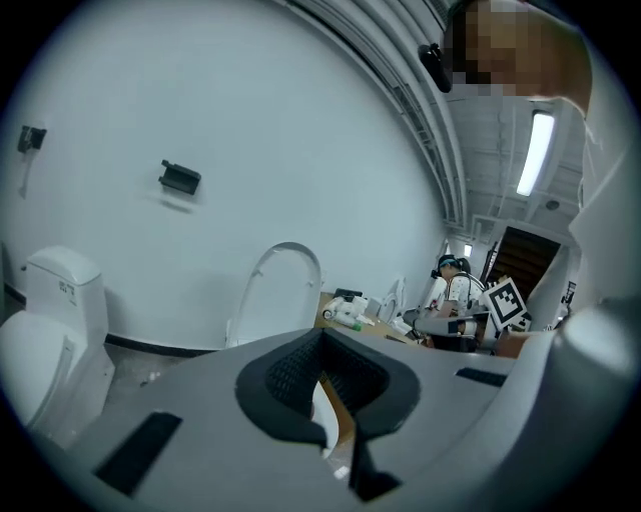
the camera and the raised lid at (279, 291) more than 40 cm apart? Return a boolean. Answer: True
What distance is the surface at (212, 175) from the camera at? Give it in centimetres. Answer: 56.3 cm
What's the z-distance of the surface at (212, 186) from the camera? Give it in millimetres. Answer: 580 mm
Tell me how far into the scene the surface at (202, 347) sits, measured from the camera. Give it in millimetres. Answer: 742 mm
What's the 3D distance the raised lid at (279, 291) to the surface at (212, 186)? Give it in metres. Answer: 0.581 m
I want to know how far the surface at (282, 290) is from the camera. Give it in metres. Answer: 0.665 m
